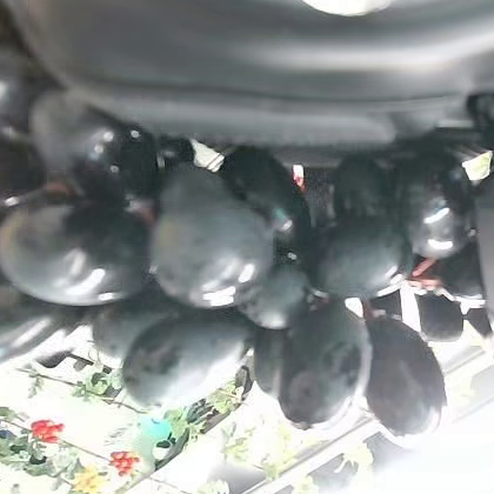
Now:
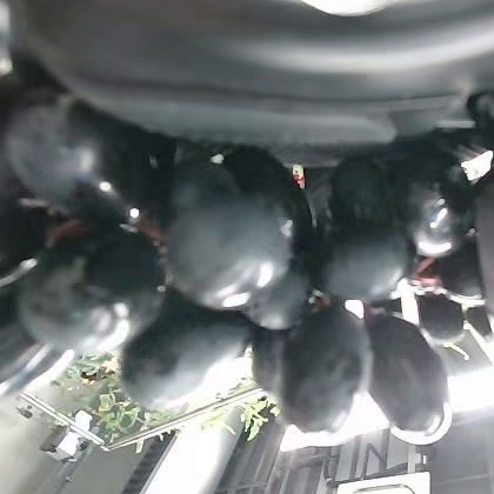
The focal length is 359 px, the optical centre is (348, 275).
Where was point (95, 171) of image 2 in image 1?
moved
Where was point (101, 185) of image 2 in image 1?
moved
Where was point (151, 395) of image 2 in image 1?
moved
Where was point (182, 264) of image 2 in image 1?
moved
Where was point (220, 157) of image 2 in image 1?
moved
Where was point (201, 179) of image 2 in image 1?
moved
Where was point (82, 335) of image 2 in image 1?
moved
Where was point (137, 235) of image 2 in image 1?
moved
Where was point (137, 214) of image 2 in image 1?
moved
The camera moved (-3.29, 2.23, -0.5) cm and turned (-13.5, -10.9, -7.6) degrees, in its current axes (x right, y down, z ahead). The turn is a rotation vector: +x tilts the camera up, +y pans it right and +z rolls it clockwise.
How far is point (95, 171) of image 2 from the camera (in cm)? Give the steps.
Same point in image 1: it moved, so can't triangulate
Estimated depth ≈ 6.5 cm
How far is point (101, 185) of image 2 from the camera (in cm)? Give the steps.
Same point in image 1: it moved, so can't triangulate
Estimated depth ≈ 6.7 cm
